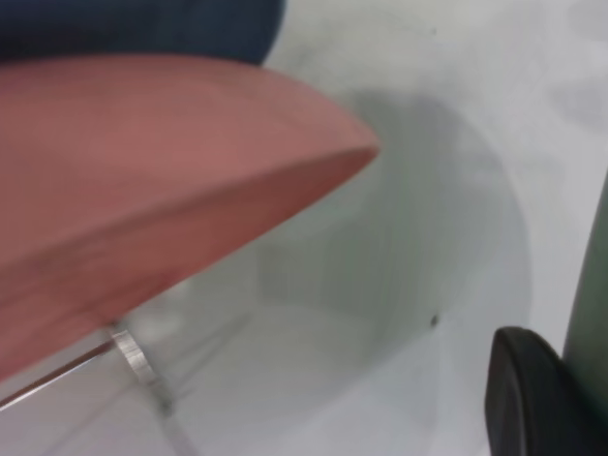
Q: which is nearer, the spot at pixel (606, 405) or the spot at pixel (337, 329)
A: Going with the spot at pixel (606, 405).
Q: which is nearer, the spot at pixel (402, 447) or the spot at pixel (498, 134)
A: Going with the spot at pixel (402, 447).
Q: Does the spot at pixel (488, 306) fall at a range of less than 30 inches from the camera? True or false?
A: True
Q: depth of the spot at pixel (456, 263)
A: It's 12.6 inches away.
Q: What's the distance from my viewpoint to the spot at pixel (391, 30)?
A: The camera is 12.8 inches from the spot at pixel (391, 30).
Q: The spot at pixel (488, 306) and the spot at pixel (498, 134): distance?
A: Looks like 3.7 inches.
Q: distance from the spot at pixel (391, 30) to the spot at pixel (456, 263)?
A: Straight line: 4.9 inches.
